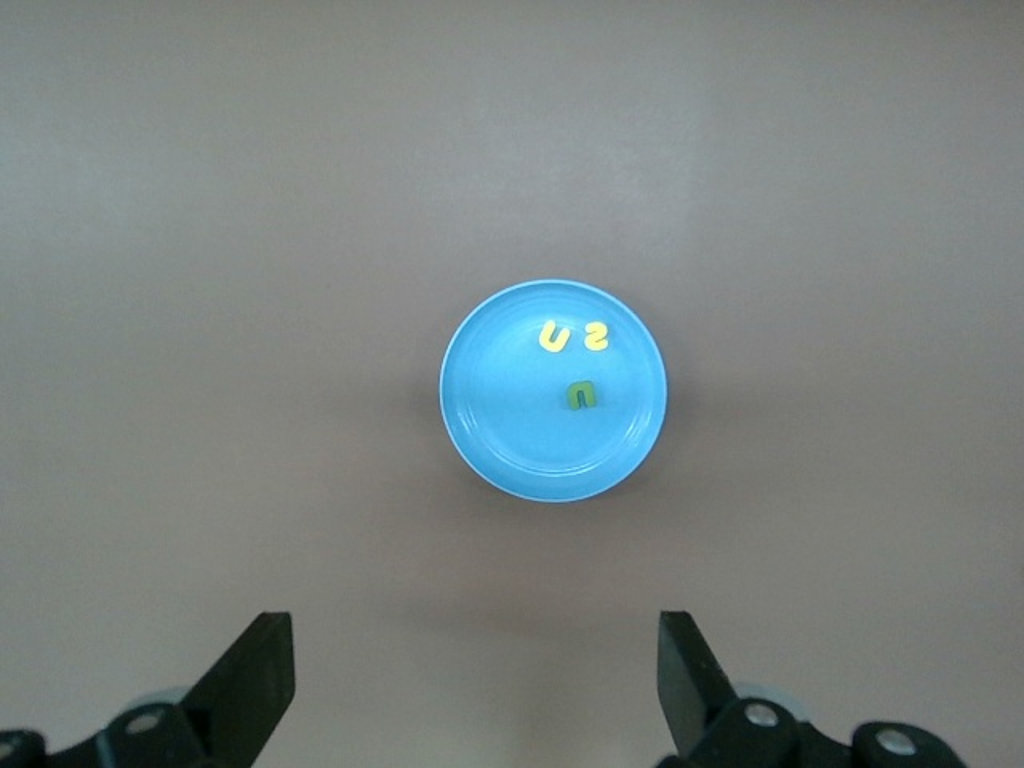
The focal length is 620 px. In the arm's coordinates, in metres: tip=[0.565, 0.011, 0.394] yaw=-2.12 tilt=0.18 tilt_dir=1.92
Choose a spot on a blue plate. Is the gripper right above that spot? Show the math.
Blue plate: at (552, 372)
Spot straight below the gripper: (556, 358)
Gap right in the picture ~ -0.003 m
Gap up in the picture ~ -0.012 m
Picture right, in the arm's axes = (cos(yaw), sin(yaw)) = (cos(-2.12), sin(-2.12)) = (-0.522, -0.853)
Picture up, in the arm's axes = (-sin(yaw), cos(yaw)) = (0.853, -0.522)
Move = gap right * picture right + gap up * picture up = -0.003 * (-0.522, -0.853) + (-0.012) * (0.853, -0.522) = (-0.009, 0.009) m
Target = tip + move = (0.565, 0.011) + (-0.009, 0.009) = (0.556, 0.020) m
Distance to move = sqrt((-0.009)**2 + 0.009**2) = 0.013 m
Lined up (within 0.02 m)? 0.013 < 0.02, so yes
